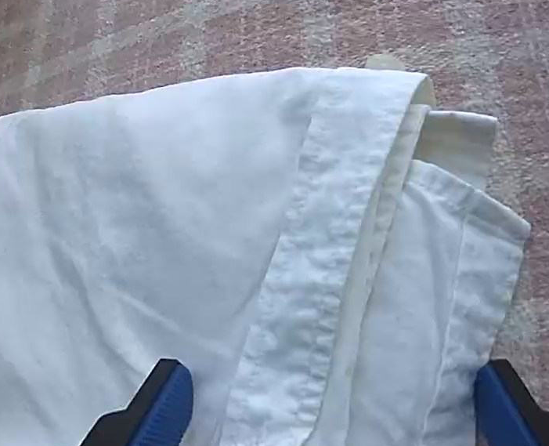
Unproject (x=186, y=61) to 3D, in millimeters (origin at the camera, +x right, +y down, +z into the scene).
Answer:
(-38, -68, 194)

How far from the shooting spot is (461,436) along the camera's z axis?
0.112m

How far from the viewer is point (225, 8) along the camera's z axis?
193 millimetres

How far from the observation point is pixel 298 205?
124 millimetres

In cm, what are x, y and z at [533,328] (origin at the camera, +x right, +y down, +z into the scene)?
(7.6, 3.1, 12.5)

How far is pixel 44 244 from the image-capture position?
14.9cm

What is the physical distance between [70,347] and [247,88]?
0.097m

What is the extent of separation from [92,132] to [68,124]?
11 mm

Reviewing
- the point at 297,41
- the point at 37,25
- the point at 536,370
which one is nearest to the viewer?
the point at 536,370

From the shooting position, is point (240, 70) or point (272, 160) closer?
point (272, 160)

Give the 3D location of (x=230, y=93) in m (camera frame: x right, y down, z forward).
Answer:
(-0.013, -0.038, 0.139)

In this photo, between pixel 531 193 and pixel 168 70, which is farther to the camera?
pixel 168 70

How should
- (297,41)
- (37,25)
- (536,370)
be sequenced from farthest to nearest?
(37,25) > (297,41) > (536,370)

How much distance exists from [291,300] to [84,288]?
0.223ft

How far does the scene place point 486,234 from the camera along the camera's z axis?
12.3cm

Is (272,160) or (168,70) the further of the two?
(168,70)

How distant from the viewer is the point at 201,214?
0.133 meters

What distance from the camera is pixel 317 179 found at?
0.407 ft

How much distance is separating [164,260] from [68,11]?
7.37 inches

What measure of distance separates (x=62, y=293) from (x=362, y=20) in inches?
5.59

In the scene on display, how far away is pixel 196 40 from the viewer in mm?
195

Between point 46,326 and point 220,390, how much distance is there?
0.064 m

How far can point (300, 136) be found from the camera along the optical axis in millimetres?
129
